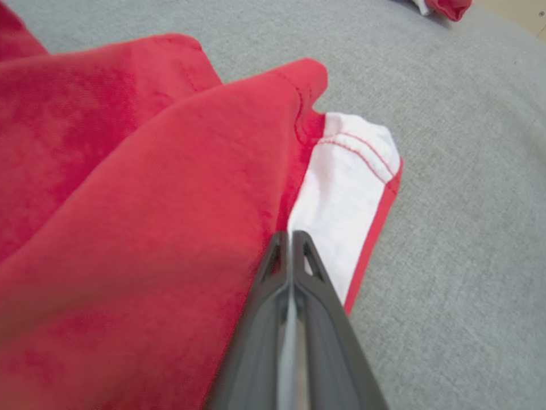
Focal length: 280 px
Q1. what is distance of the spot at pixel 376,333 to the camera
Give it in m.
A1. 0.089 metres

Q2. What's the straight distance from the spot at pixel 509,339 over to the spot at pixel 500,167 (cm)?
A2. 9.5 centimetres

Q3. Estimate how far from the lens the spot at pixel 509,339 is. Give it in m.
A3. 0.105 metres

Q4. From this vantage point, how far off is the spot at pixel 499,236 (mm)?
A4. 127 millimetres

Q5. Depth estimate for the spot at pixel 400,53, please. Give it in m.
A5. 0.186 metres

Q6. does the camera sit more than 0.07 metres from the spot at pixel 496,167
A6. yes

